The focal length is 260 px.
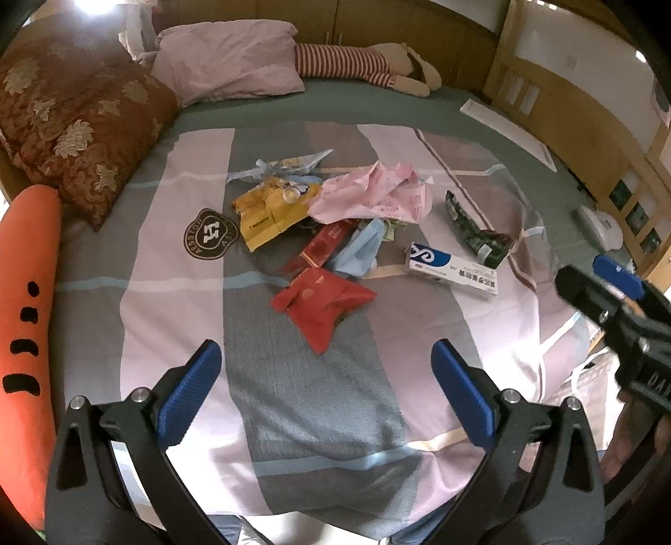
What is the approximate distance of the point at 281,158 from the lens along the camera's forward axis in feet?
1.36

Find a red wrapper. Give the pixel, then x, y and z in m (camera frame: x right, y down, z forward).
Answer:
(321, 300), at (-0.003, 0.027, 0.235)

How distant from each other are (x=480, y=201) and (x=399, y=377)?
384mm

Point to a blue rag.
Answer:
[361,252]

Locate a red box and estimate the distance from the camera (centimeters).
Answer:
(327,243), 25.2 centimeters

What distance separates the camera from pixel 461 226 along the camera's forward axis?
1.133ft

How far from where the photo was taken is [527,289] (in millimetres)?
301

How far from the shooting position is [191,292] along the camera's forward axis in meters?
0.26

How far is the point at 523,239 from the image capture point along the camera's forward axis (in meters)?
0.36

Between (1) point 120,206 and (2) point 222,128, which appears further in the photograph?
(2) point 222,128

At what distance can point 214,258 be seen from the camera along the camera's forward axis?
0.939ft

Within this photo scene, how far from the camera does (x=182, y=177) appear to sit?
365 mm

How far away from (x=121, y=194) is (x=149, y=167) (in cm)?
8.0

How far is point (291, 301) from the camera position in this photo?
0.24m

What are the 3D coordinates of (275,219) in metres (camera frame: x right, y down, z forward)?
(-0.052, -0.054, 0.265)

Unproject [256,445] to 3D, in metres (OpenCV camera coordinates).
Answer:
(-0.060, 0.152, 0.181)

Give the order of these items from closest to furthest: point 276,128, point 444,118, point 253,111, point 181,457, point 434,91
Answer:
1. point 181,457
2. point 276,128
3. point 253,111
4. point 444,118
5. point 434,91

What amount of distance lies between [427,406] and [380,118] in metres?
0.65

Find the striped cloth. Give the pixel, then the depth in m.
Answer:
(302,419), 0.200 m

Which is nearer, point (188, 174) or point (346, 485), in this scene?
point (346, 485)

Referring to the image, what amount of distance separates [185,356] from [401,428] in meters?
0.22

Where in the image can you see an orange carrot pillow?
[25,336]
